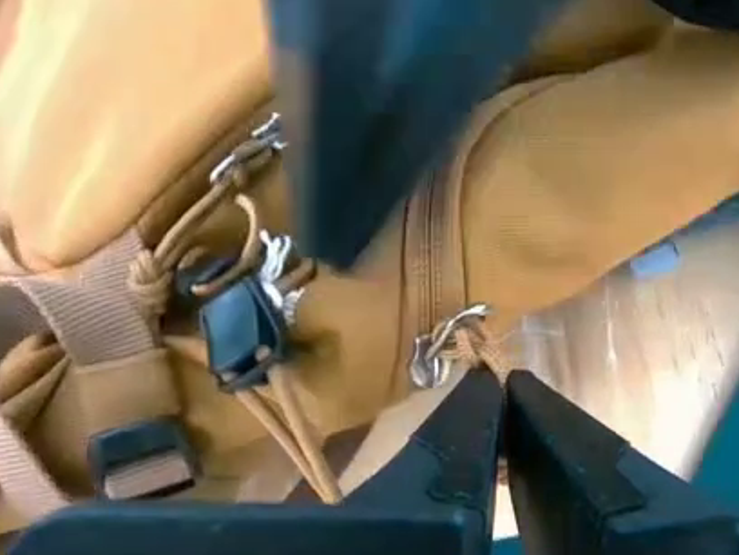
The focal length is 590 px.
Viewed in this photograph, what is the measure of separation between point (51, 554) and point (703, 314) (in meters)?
0.23

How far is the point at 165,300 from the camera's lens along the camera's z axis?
164mm

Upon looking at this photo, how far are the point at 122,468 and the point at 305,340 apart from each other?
58 mm

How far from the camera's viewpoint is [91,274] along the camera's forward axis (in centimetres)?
16.3

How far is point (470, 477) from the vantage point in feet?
0.21

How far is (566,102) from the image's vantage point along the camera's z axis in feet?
0.44

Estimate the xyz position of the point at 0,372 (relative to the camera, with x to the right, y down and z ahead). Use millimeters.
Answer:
(-97, 26, 169)

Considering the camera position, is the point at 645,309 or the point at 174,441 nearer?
the point at 174,441

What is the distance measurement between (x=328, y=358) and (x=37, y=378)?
8.0 centimetres

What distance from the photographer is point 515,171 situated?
0.14 meters

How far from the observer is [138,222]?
0.537ft

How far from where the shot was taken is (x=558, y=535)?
69 mm

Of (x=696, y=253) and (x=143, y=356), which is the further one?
(x=696, y=253)

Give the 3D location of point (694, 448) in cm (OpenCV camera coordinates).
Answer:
(11.6, 6.1, 19.3)

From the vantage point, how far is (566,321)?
22.6 centimetres

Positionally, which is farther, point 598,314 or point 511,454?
point 598,314

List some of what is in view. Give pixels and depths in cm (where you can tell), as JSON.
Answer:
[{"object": "black buckle", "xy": [134, 448], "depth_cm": 16.0}, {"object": "black cord lock", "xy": [239, 327]}, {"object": "tan cord", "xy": [475, 356]}]
